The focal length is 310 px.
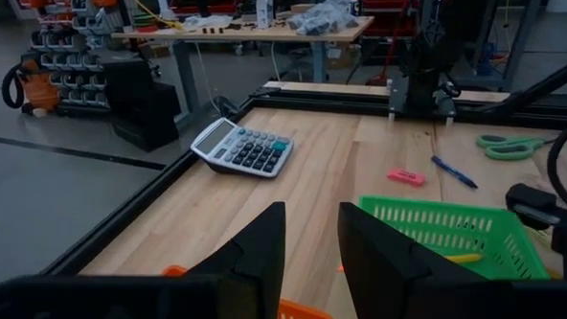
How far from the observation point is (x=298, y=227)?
1.239 ft

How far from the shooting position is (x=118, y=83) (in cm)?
206.3

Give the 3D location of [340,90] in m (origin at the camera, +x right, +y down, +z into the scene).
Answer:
(0.138, -0.167, 0.753)

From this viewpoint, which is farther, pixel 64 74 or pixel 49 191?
pixel 64 74

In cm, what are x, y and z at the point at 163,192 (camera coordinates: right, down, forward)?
(-17.7, 4.8, 45.9)

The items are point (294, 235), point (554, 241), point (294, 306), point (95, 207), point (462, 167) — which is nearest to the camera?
point (294, 306)

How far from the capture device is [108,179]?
205.8 centimetres

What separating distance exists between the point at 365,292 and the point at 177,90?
10.399ft

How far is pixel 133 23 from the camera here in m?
2.41

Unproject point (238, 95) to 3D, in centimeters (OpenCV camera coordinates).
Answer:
(-43.1, -62.3, 303.7)

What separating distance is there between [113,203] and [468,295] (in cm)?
207.3

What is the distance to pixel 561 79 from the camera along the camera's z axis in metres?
0.50

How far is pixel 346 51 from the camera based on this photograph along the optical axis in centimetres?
349.9

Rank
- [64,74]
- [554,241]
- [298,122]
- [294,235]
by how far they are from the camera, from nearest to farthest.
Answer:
[554,241], [294,235], [298,122], [64,74]

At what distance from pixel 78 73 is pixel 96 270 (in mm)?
3090

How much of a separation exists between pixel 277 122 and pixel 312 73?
9.139 feet

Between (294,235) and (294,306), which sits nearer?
(294,306)

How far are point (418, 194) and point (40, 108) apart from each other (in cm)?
380.5

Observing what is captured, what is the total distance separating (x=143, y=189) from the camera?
0.44 metres

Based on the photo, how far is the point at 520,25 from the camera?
177.6 centimetres

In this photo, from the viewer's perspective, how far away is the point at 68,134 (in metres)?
2.73

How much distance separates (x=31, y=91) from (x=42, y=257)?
228.5 centimetres
